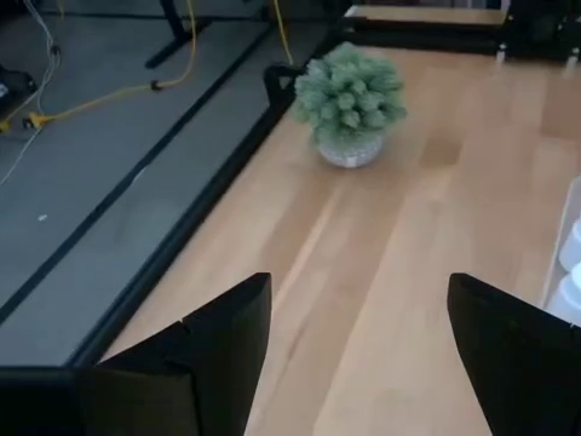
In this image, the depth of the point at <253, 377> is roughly 9 centimetres.
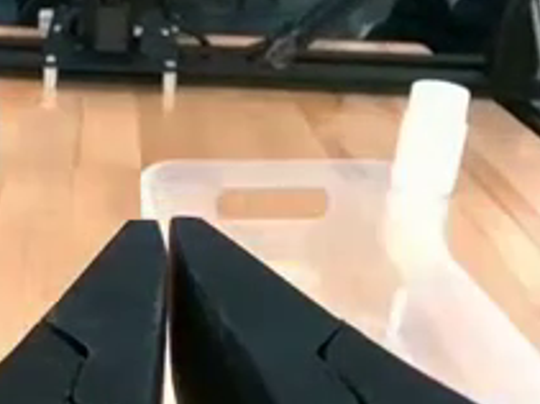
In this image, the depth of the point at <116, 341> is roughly 7 centimetres.
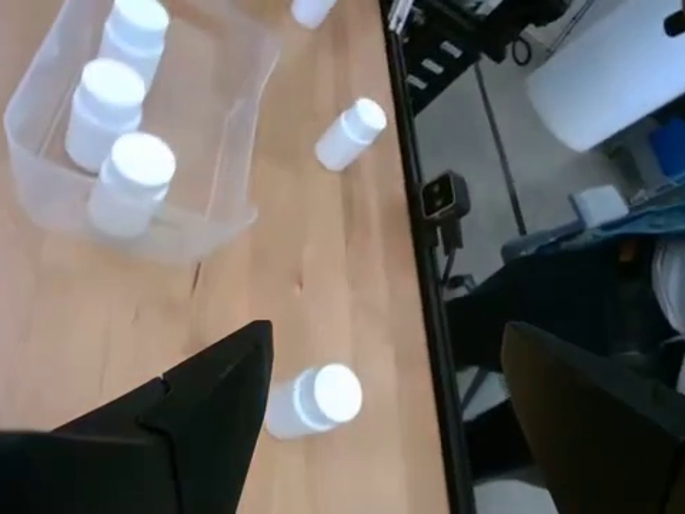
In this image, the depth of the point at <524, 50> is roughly 309 centimetres.
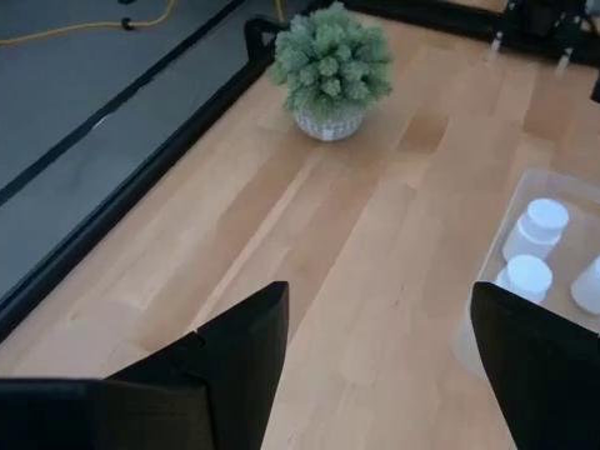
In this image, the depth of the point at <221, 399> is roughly 6 centimetres.
